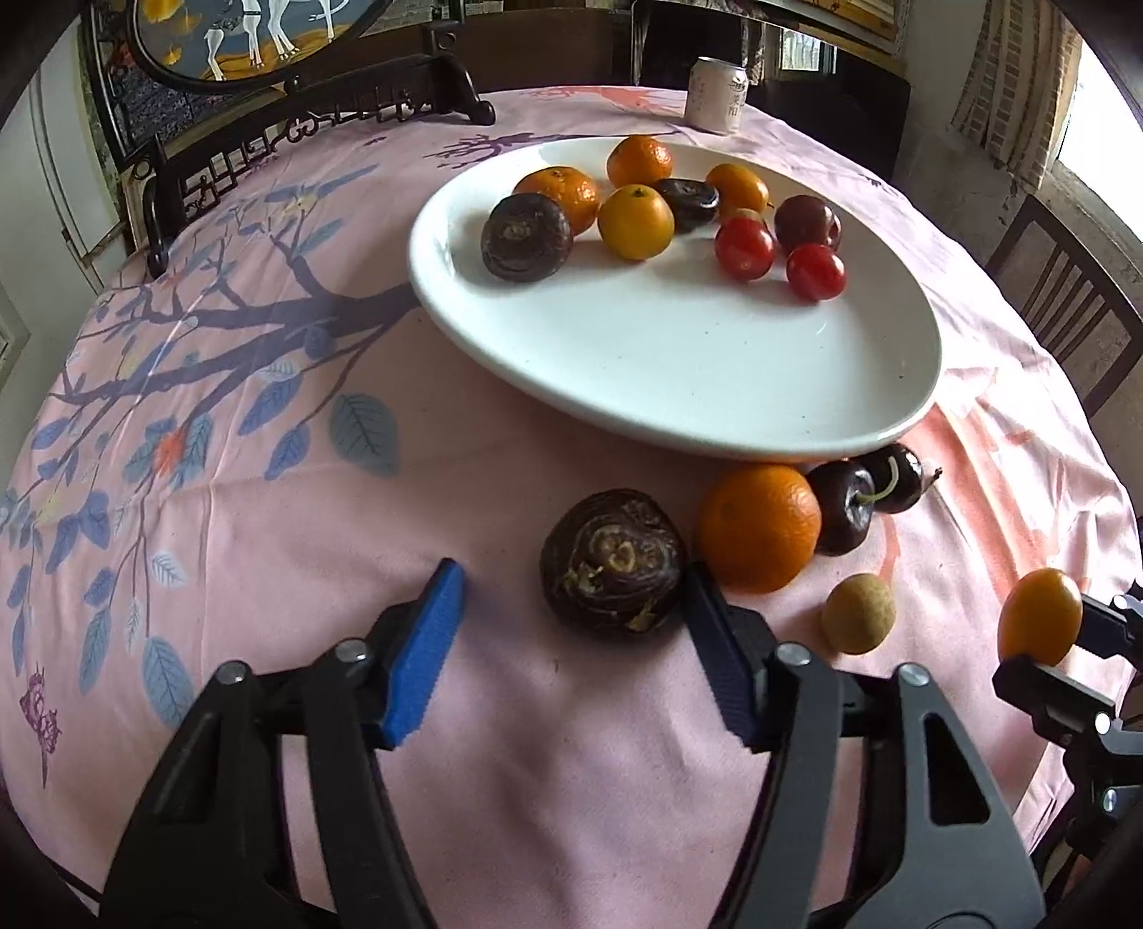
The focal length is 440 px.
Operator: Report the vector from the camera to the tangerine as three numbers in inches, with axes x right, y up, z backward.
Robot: 1.8, -0.7, -4.0
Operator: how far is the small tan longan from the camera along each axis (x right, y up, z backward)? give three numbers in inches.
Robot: 3.2, -1.8, -3.9
